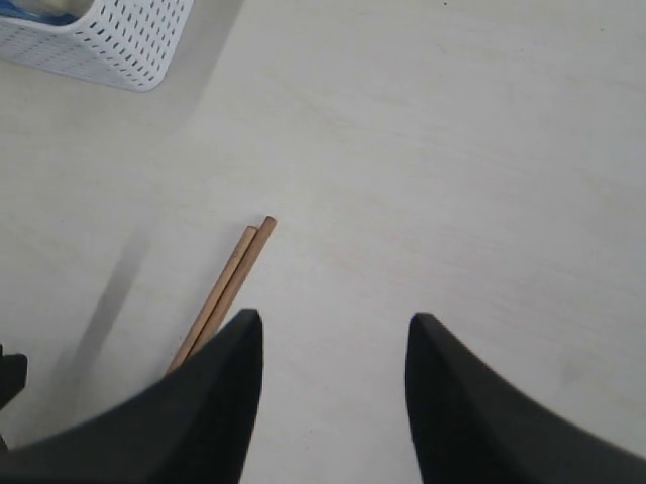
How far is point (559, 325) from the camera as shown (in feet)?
0.915

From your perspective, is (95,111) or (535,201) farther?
(95,111)

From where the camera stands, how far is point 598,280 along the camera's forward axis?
11.05 inches

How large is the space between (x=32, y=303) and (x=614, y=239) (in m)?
0.353

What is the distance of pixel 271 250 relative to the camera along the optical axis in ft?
1.007

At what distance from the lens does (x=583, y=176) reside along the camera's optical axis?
0.292 meters

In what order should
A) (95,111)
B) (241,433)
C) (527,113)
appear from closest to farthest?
(241,433), (527,113), (95,111)

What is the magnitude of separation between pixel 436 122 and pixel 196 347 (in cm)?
20.1

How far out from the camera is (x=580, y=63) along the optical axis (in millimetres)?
304

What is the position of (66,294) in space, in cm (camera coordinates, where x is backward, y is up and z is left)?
(-31.8, -4.7, 16.2)

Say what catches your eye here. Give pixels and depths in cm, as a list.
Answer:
- chopsticks [227,287]: 30.4 cm

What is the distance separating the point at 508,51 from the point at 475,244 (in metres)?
0.123

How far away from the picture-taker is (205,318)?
0.301 metres

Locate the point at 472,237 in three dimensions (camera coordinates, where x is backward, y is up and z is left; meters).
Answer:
(-0.293, -0.009, -0.089)

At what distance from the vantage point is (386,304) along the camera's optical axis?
0.293 m

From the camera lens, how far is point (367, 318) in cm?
29.3

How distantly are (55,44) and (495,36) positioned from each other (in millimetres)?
258

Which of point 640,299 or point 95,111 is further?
point 95,111
